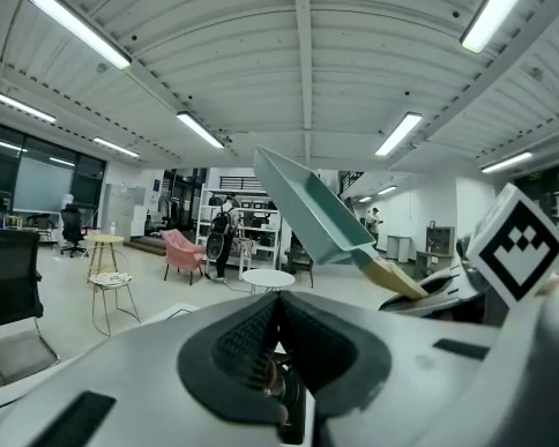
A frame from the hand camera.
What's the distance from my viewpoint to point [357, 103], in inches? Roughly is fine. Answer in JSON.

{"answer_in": 77}

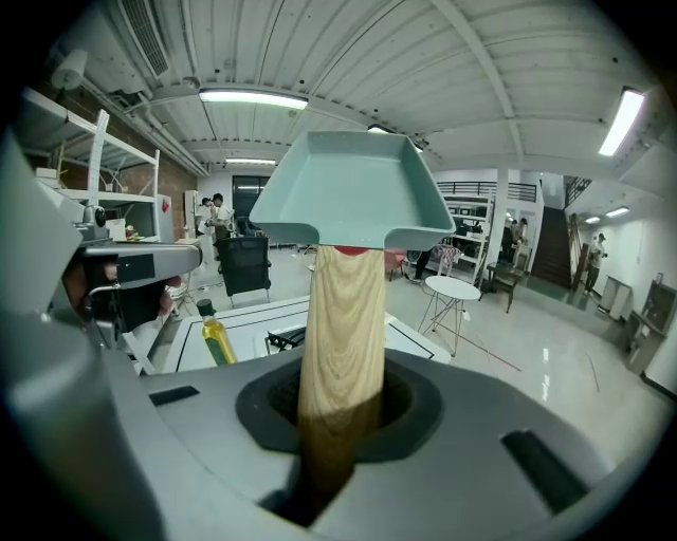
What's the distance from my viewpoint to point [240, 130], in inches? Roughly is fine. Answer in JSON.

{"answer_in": 89}

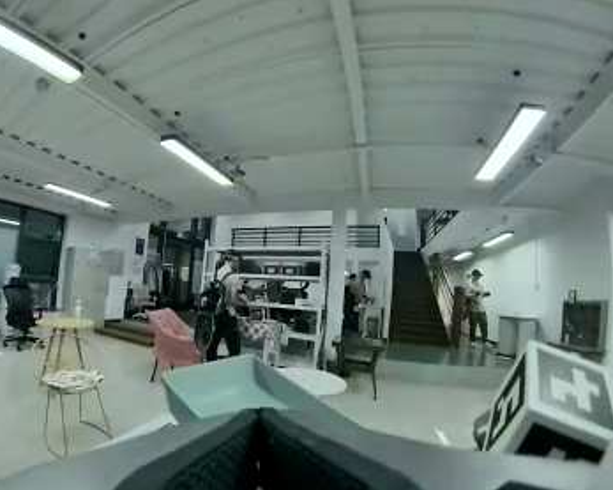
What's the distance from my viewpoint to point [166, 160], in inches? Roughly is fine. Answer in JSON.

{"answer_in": 126}

